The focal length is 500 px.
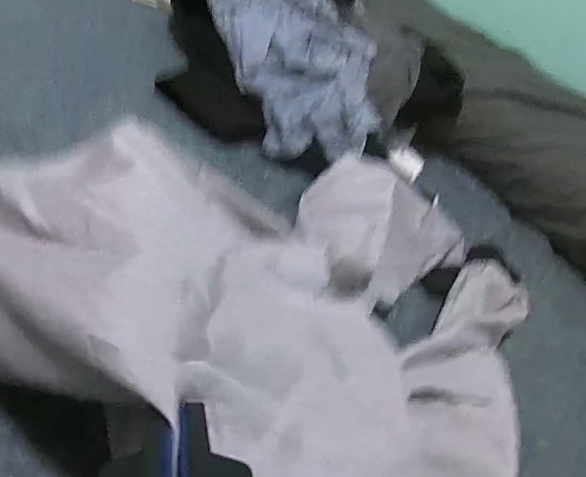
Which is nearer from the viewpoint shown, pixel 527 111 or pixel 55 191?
pixel 55 191

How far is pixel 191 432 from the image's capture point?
103 millimetres

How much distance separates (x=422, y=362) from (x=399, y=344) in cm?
6.5

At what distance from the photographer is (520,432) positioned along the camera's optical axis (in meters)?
0.454

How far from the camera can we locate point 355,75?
2.021ft

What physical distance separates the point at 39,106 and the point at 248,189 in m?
0.218

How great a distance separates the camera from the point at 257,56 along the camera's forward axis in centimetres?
54.4

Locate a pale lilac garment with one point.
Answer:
(255, 302)

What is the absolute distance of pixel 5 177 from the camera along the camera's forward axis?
0.220 meters

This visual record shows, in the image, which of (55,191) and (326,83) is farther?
(326,83)

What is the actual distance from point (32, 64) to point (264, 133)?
265mm

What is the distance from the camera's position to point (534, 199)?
0.792 meters

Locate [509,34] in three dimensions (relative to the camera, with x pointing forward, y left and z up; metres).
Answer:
(0.937, -0.486, 0.438)

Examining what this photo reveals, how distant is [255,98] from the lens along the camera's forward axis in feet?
1.770

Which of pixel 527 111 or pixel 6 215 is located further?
pixel 527 111

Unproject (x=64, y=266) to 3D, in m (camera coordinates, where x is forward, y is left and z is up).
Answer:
(0.199, 0.098, -0.011)

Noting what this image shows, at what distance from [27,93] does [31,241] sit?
0.934 feet

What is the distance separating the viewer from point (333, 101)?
0.559 m
